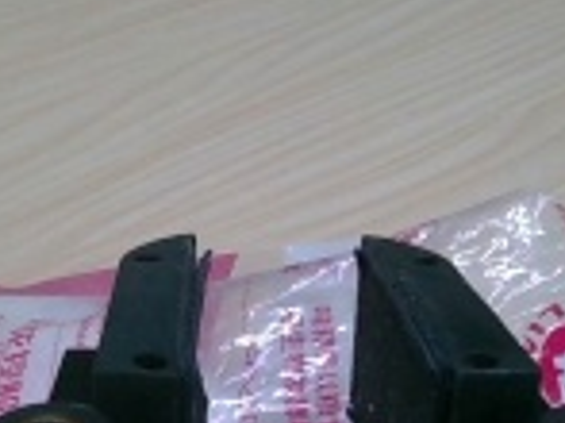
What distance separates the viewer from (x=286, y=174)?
30.4 cm

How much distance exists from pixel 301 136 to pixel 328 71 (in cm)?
4.9

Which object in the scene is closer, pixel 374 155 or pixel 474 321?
pixel 474 321

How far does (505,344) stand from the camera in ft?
0.273

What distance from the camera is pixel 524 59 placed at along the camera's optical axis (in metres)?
0.369

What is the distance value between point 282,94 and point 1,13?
14.7 cm

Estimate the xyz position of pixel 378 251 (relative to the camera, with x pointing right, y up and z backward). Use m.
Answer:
(0.012, -0.005, -0.106)

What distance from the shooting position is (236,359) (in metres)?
0.160

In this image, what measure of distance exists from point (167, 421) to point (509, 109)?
286 millimetres

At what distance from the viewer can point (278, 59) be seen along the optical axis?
0.366m

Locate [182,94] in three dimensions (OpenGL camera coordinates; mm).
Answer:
(-41, 47, -344)

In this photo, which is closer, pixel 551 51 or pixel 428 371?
pixel 428 371

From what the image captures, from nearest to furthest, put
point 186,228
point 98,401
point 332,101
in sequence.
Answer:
point 98,401 → point 186,228 → point 332,101

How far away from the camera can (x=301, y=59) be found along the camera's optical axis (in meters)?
0.366

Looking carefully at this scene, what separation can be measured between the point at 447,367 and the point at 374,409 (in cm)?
2.4

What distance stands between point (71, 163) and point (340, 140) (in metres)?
0.101

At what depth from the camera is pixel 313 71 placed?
359 mm

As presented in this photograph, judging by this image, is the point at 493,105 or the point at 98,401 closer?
the point at 98,401

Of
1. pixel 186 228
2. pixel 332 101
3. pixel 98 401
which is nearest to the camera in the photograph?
pixel 98 401

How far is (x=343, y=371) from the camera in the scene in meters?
0.153

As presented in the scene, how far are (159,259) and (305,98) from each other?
0.806 feet

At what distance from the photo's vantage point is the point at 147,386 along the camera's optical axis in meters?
0.077

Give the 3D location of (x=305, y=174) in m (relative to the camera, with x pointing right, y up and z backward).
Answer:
(0.008, 0.012, -0.305)
